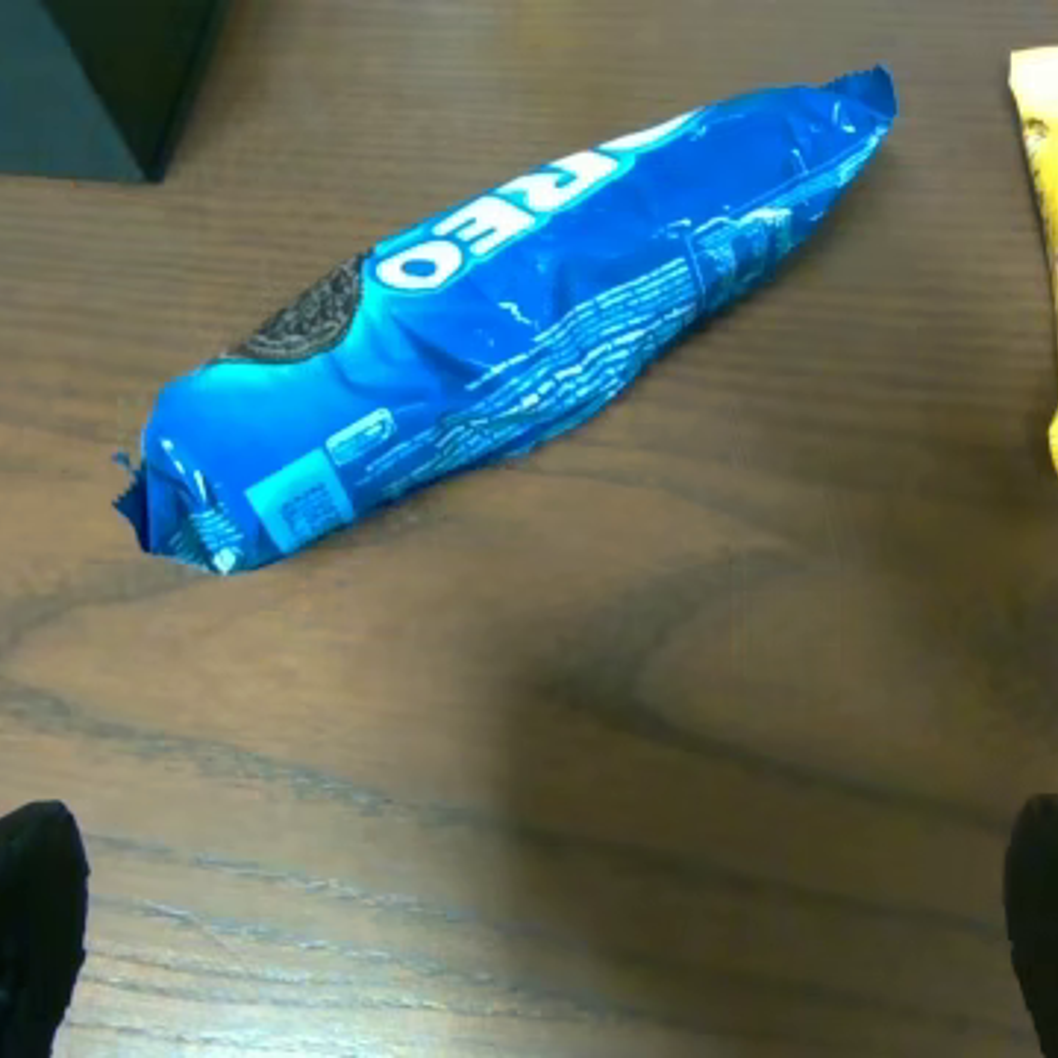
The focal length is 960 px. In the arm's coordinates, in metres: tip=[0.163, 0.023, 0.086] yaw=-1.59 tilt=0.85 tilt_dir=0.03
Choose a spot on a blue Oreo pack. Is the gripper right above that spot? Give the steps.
Blue Oreo pack: at (465, 342)
Going straight down, the gripper lands at: (559, 911)
Offset right in the picture ≈ -0.017 m
Offset up in the picture ≈ 0.105 m
Picture right, in the arm's axes = (cos(yaw), sin(yaw)) = (cos(-1.59), sin(-1.59)) = (-0.019, -1.000)
Picture up, in the arm's axes = (-sin(yaw), cos(yaw)) = (1.000, -0.019)
Move = offset right × picture right + offset up × picture up = -0.017 × (-0.019, -1.000) + 0.105 × (1.000, -0.019) = (0.105, 0.015) m
Goal = tip + move = (0.163, 0.023) + (0.105, 0.015) = (0.268, 0.038) m
Distance to move = √(0.105² + 0.015²) = 0.106 m
Lined up (within 0.02 m)? 0.106 ≥ 0.02, so no
